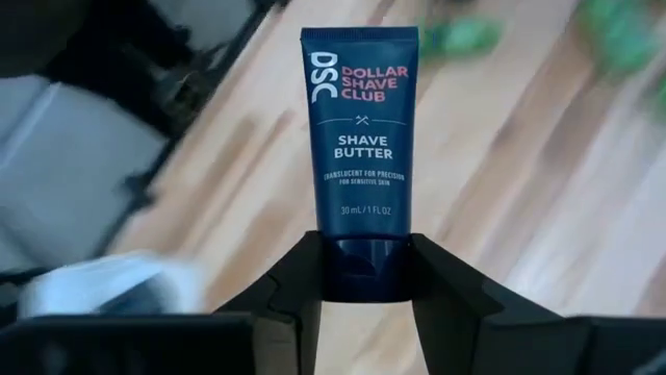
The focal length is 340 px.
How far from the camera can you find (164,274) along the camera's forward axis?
0.374 metres

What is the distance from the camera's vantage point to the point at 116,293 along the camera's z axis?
0.337 metres

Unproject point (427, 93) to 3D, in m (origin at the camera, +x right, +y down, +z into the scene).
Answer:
(0.104, -0.108, 0.374)

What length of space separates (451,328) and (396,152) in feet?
0.156

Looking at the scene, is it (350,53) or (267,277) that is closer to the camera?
(267,277)

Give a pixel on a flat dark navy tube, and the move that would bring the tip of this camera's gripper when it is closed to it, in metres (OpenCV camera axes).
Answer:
(360, 135), offset (-0.003, -0.034, -0.013)

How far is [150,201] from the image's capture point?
0.415 m

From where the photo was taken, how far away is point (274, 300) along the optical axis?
0.064m

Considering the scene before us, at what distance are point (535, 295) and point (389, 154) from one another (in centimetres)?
30.3

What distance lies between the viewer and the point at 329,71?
3.82 inches

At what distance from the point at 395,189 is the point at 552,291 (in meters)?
0.304

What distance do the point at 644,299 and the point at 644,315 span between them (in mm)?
13

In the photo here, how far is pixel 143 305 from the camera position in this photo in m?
0.356

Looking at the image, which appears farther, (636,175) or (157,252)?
(157,252)

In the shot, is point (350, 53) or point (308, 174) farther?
point (308, 174)

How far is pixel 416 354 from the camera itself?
0.328 metres

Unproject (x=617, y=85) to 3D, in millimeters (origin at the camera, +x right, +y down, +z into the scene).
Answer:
(287, -105, 337)

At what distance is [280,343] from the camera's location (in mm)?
51
